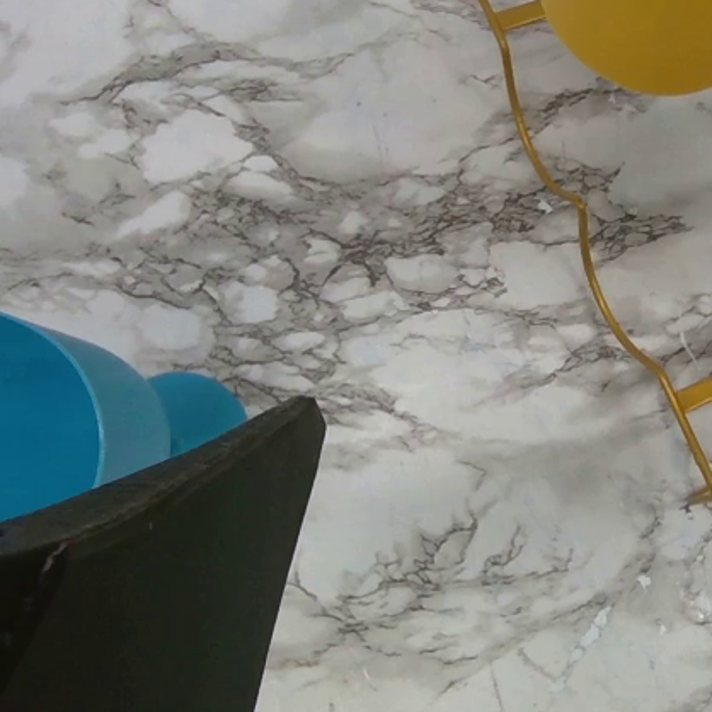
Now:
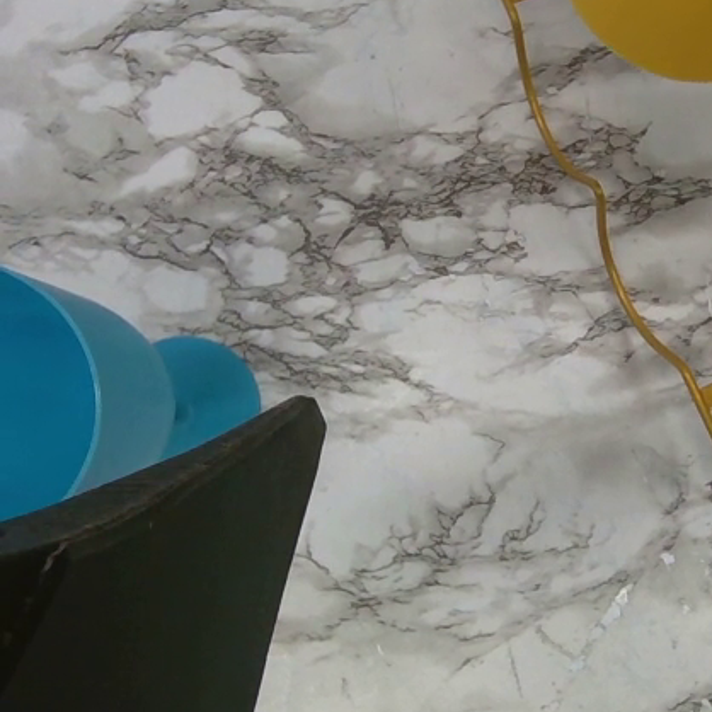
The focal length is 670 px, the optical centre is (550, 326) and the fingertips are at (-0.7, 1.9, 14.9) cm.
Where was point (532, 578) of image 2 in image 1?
[513, 602]
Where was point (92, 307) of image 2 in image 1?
[94, 350]
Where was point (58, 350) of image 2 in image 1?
[60, 389]
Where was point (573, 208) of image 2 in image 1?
[550, 245]
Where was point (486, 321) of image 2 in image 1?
[467, 354]
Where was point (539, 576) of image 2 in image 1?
[520, 600]
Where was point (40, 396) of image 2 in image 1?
[40, 431]
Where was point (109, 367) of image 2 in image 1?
[111, 406]
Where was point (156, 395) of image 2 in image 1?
[153, 429]
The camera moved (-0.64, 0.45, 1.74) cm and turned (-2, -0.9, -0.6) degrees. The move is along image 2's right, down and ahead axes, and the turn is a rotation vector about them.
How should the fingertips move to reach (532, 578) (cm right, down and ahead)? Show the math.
Match in image 1: (513, 602)
Lens distortion: small
With the camera's turn undone = (513, 602) rotated by (2, 0.9, 0.6) degrees = (521, 574)
Disparity in x = 521 - 532 = -11 px
Pixels from centre = 521 - 550 = -29 px
Depth = (focal length × move right - pixels from centre × move ahead) / disparity = (670 × (-0.64) - (-29) × 1.74) / (-11) = (-428.8 - (-50.46)) / (-11) = -378.34 / (-11) = 34.4 cm
Right of the camera = (x - centre x) × depth / focal length = (532 - 550) × 34.4 / 670 = -0.9 cm
Down from the camera = (y - centre y) × depth / focal length = (578 - 326) × 34.4 / 670 = 12.9 cm
From the fingertips = (right, down, depth) - fingertips = (-0.9, 12.9, 34.4) - (-0.7, 1.9, 14.9) = (-0.2, 11.0, 19.5) cm
Between the fingers? no
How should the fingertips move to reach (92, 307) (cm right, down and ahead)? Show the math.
Match in image 1: (94, 350)
Lens distortion: small, but the parallax is too slight for a reliable depth
Estimated depth ≈ 20.5 cm
Right of the camera ≈ -14.2 cm
Down from the camera ≈ -0.6 cm
From the fingertips = (right, down, depth) - fingertips = (-14.2, -0.6, 20.5) - (-0.7, 1.9, 14.9) = (-13.5, -2.5, 5.6) cm
Between the fingers? no
